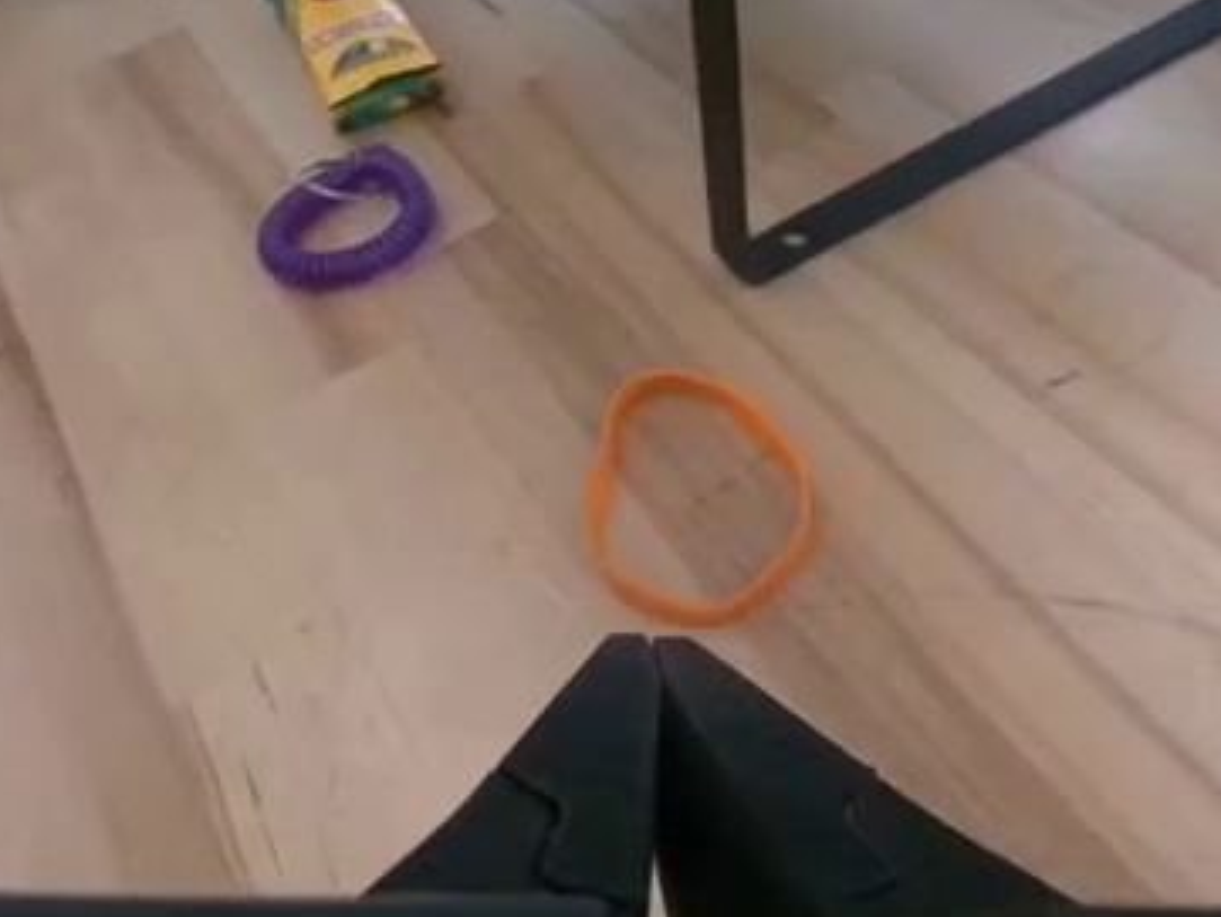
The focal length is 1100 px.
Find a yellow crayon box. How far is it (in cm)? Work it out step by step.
Location: (363, 49)
Opposite edges: (305, 54), (397, 3)
Span in the image = √((397 − 305)² + (54 − 3)²) = 105 px
Real span ≈ 3.5 cm
Depth = focal length × real span ÷ span in the image = 1100 × 3.5 ÷ 105 = 36.7 cm
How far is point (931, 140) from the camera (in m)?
0.301
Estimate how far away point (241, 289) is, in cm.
31.4
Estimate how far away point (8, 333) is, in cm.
32.0
